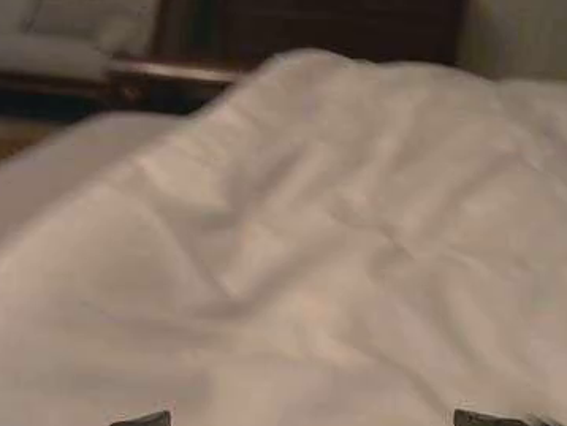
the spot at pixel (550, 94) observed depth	137.5 centimeters
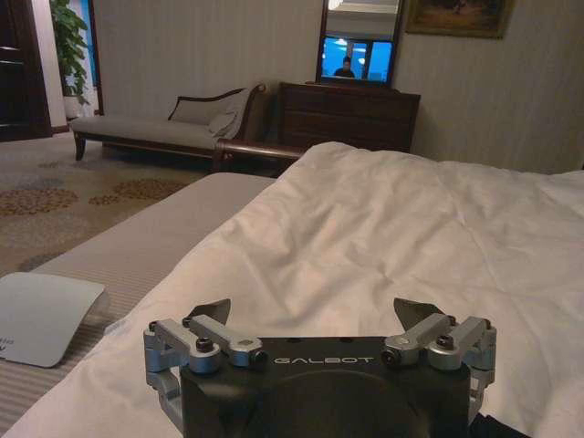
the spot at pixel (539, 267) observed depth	61.3 centimeters
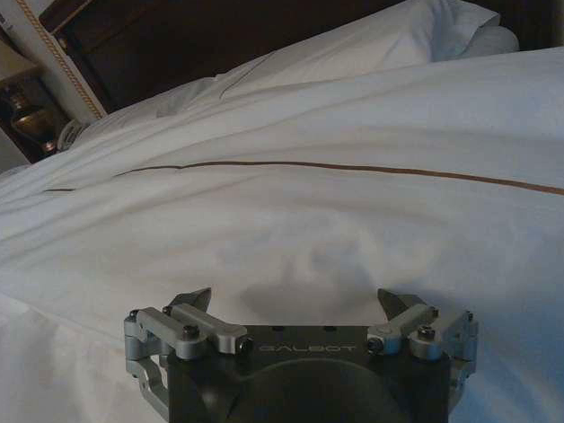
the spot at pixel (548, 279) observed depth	19.0 centimeters
